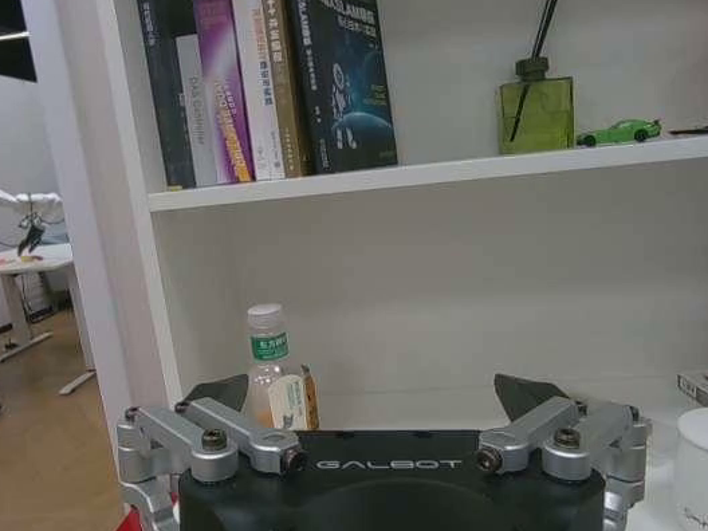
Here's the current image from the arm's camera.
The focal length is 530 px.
[request] Who's farther from the camera here, the surface at x=699, y=188 or the surface at x=640, y=148?
A. the surface at x=640, y=148
B. the surface at x=699, y=188
[reply] B
[request] What is the distance between the camera and the surface at x=427, y=152?
A. 224.6 centimeters
B. 105.6 centimeters
C. 154.0 centimeters
D. 72.4 centimeters
[reply] D
[request] I'm wondering how far the surface at x=640, y=148 is from the surface at x=699, y=188.
A. 14.6 centimeters
B. 29.9 centimeters
C. 7.2 centimeters
D. 3.5 centimeters
[reply] B
[request] How far off is the surface at x=44, y=323 from whoever took this picture?
A. 719.1 centimeters
B. 440.9 centimeters
C. 1172.8 centimeters
[reply] B
[request] Which is farther out, the surface at x=705, y=503 or the surface at x=20, y=406?
A. the surface at x=20, y=406
B. the surface at x=705, y=503
[reply] A
[request] Tell me how far into the scene the surface at x=44, y=441 sits, measured from the camera.
A. 675.4 centimeters
B. 235.5 centimeters
C. 1143.8 centimeters
D. 398.8 centimeters
[reply] B
[request] How far are the surface at x=20, y=406 and the surface at x=705, y=503 from each other?
A. 316.5 centimeters
B. 538.0 centimeters
[reply] A
